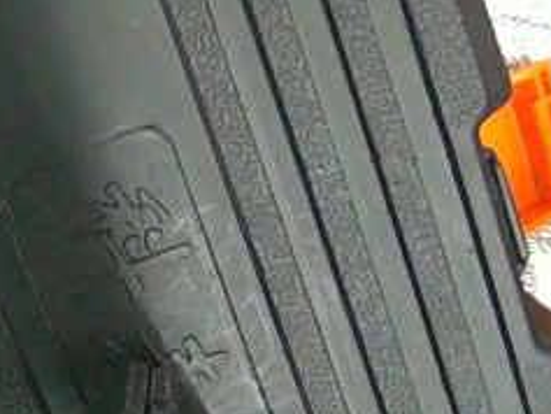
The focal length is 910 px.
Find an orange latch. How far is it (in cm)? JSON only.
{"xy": [526, 133], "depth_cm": 21.5}
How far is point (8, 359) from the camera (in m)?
0.144
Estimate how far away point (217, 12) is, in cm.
14.0
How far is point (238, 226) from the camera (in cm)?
14.6
